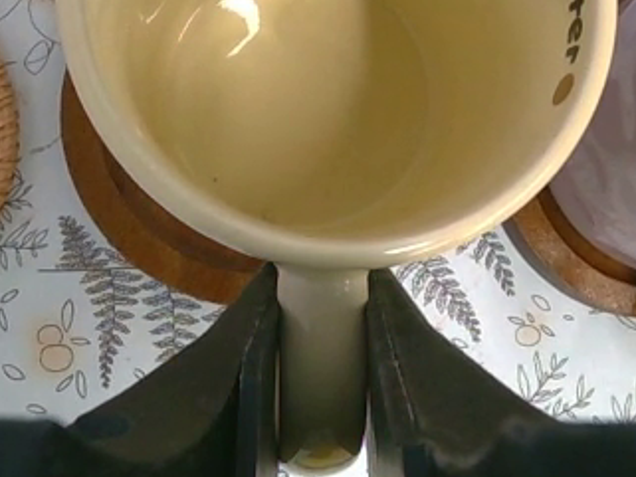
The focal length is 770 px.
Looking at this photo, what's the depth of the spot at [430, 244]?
Approximately 10.5 centimeters.
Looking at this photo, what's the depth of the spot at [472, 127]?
Approximately 13.9 centimeters.
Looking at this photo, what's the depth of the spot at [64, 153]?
Approximately 21.2 centimeters.
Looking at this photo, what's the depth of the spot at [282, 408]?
Approximately 12.1 centimeters.
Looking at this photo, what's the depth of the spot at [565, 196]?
Approximately 22.2 centimeters.
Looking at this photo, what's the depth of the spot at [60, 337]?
Approximately 21.9 centimeters.
